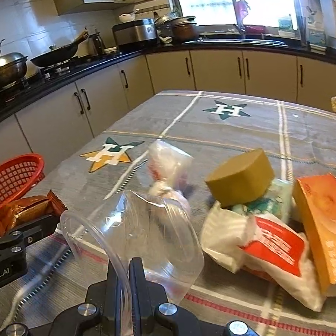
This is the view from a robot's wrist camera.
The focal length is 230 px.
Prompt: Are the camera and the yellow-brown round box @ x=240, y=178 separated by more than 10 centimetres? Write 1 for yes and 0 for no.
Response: 1

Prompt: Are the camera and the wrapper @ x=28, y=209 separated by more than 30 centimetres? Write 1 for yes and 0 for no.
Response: 0

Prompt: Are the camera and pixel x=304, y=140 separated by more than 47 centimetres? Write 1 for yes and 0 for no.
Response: 0

